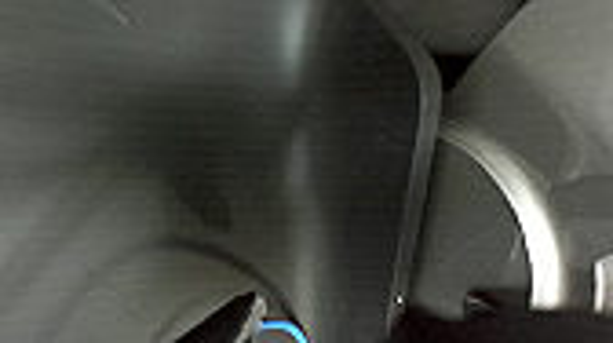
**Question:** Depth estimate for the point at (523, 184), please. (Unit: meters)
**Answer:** 0.105 meters

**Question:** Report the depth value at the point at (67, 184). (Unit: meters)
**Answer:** 0.104 meters

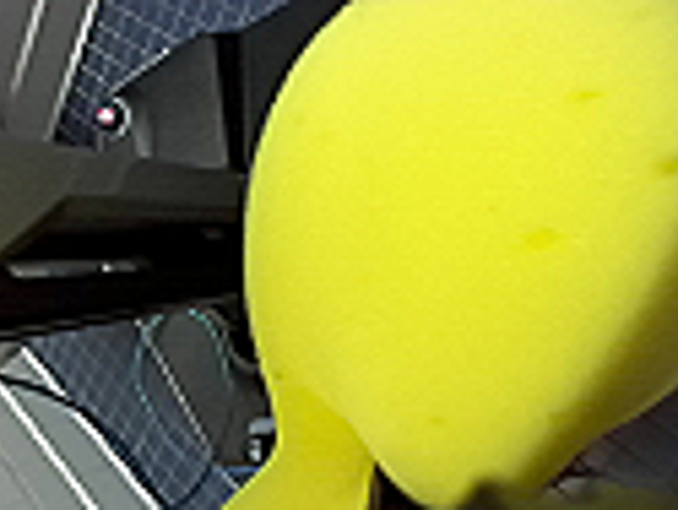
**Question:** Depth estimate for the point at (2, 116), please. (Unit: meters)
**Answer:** 1.070 meters

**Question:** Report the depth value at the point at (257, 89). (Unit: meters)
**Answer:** 0.549 meters

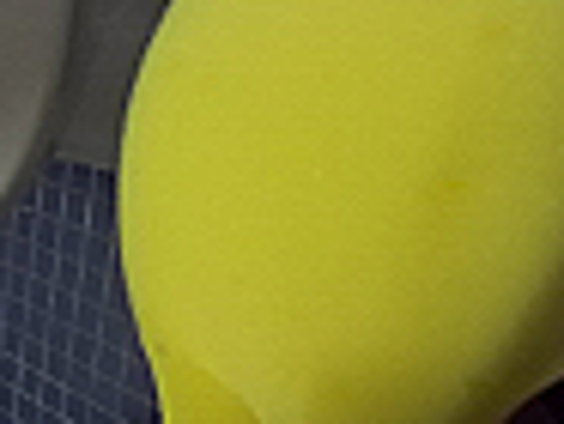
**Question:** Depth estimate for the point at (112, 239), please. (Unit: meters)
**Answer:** 0.742 meters

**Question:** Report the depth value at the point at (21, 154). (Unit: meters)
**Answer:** 0.282 meters

